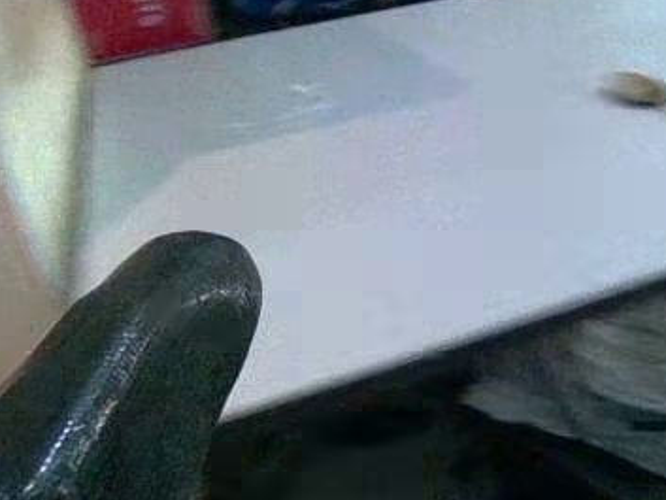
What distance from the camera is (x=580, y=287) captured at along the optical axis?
0.357 meters

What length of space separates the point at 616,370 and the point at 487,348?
607 millimetres

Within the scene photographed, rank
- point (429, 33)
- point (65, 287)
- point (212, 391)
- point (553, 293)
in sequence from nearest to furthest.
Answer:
point (212, 391) < point (553, 293) < point (65, 287) < point (429, 33)

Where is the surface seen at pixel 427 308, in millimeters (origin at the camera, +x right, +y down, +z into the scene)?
(45, 28, 366)

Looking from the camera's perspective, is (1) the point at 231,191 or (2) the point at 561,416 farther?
(2) the point at 561,416

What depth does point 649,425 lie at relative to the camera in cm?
85.3

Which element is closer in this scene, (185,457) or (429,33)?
(185,457)

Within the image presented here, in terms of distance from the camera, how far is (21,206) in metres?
0.428

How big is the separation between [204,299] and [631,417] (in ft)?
2.876

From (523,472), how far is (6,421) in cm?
93.2

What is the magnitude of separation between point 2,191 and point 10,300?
0.213 feet

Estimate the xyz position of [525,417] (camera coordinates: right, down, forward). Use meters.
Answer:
(0.234, 0.203, 0.925)

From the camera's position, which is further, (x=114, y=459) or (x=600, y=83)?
(x=600, y=83)

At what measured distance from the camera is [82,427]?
0.218ft

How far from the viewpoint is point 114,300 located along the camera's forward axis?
8.0 centimetres

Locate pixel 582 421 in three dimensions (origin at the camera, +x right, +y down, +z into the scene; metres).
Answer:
(0.294, 0.203, 0.893)

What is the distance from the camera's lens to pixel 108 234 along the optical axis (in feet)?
1.619

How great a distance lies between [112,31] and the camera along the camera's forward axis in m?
0.906

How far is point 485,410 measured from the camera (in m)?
0.952

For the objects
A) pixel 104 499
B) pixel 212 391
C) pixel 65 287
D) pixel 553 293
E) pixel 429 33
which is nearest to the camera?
pixel 104 499

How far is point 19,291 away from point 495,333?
0.264m

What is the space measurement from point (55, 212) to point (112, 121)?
26.5cm

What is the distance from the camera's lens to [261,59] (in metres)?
0.829
